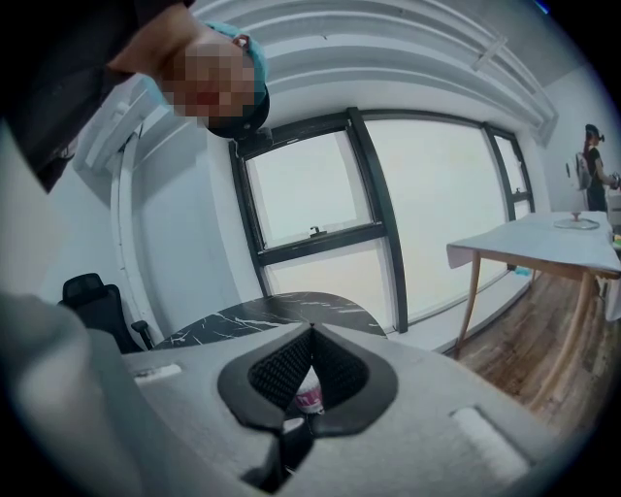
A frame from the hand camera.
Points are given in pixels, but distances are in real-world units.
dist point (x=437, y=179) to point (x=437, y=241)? I get 50.0 cm.
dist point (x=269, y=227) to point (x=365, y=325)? I get 88.7 cm.
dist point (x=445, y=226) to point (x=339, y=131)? I get 109.8 cm.
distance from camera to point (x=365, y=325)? Point (x=365, y=325) sits about 33.1 cm away.
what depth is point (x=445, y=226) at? It's roughly 92.2 cm from the lens.
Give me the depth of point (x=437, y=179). Looks like 88.8 cm.
